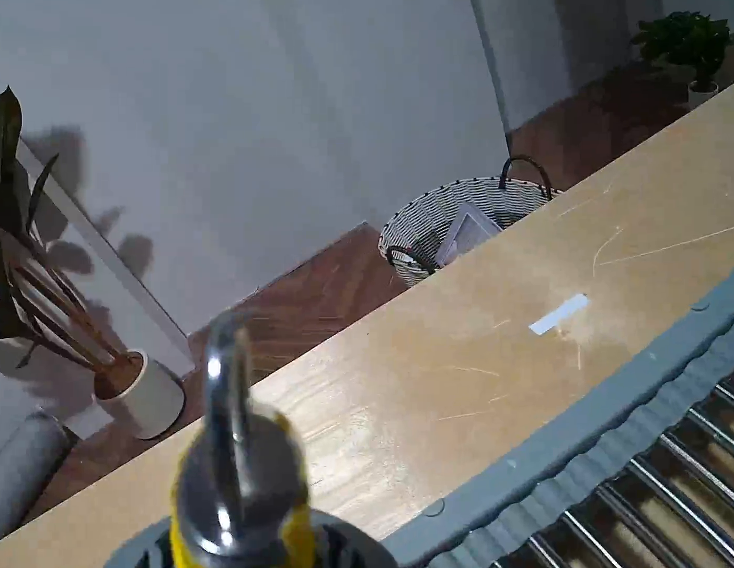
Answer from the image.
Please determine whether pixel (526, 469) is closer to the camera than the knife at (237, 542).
no

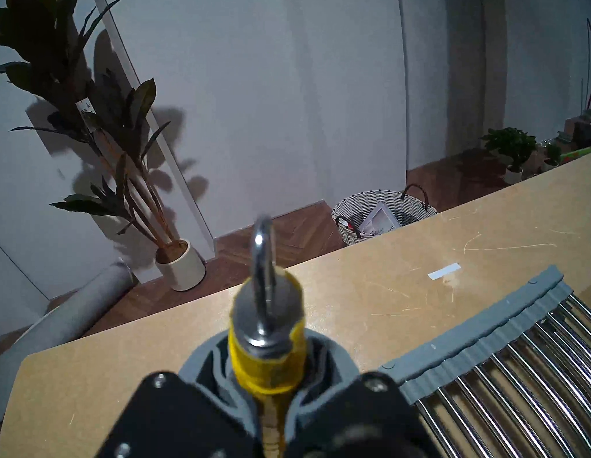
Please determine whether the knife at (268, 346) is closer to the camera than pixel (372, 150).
yes

